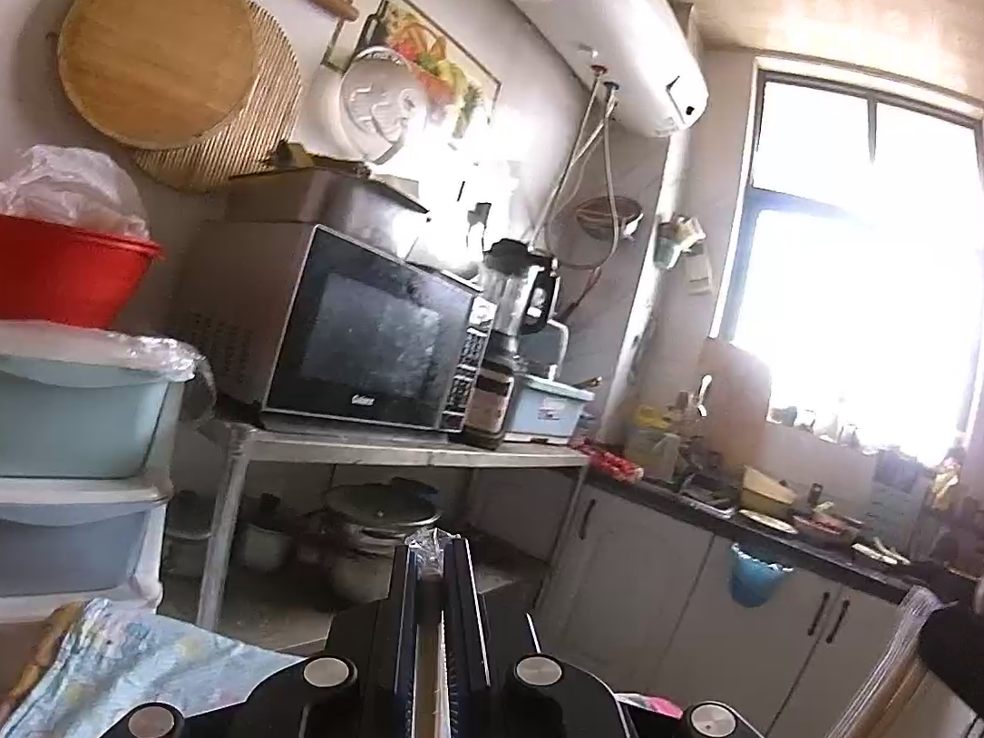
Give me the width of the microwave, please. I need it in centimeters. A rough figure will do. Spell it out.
Twenty-seven centimetres
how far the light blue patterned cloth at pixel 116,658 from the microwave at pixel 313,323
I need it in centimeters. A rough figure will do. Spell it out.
Forty-nine centimetres
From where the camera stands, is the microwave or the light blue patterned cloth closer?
The light blue patterned cloth
